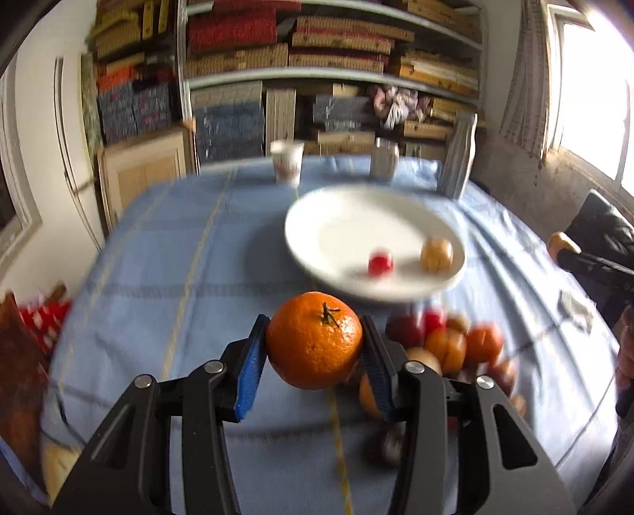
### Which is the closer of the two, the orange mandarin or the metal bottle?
The orange mandarin.

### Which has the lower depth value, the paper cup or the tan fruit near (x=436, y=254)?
The tan fruit.

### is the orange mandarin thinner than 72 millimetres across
Yes.

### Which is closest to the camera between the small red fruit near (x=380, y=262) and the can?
The small red fruit.

